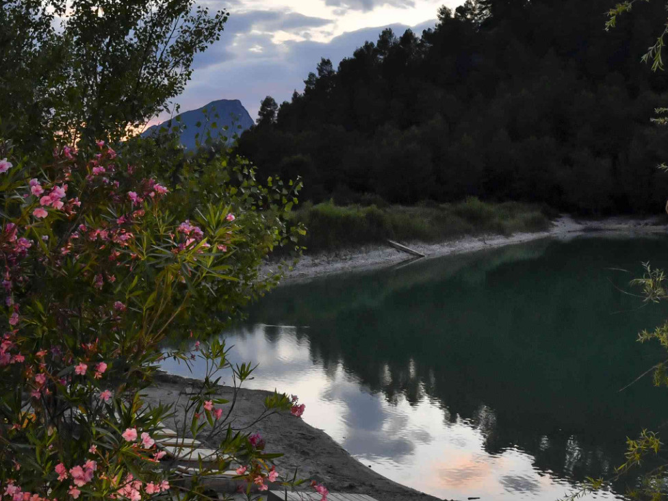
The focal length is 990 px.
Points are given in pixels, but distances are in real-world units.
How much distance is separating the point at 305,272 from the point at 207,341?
28.6m

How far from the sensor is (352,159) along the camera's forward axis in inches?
2242

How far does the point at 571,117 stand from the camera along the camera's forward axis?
62.3m

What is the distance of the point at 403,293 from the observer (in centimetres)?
2909

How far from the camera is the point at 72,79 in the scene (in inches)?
484

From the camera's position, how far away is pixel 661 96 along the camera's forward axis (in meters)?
56.6

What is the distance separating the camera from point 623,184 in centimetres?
5631

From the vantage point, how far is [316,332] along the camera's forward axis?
22.6 metres

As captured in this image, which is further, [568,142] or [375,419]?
[568,142]

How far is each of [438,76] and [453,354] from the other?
57934 millimetres

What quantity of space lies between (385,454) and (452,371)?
18.3 ft

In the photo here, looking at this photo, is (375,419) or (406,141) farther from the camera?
(406,141)

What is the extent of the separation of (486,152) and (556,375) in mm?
41176

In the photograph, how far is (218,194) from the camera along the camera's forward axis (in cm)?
638

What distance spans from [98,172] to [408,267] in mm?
32631

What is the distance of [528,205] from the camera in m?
55.1

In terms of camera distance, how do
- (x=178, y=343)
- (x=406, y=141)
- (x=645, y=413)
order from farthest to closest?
(x=406, y=141)
(x=645, y=413)
(x=178, y=343)

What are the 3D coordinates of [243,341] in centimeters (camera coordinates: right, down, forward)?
(-190, 192, 2158)

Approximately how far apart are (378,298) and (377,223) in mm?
11669

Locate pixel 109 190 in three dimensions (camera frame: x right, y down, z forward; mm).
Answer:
(-809, -220, 3713)

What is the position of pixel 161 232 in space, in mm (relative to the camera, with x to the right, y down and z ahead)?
(-644, -70, 3823)

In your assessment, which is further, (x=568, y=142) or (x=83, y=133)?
(x=568, y=142)

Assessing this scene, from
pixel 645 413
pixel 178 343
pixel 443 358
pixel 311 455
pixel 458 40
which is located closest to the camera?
pixel 178 343
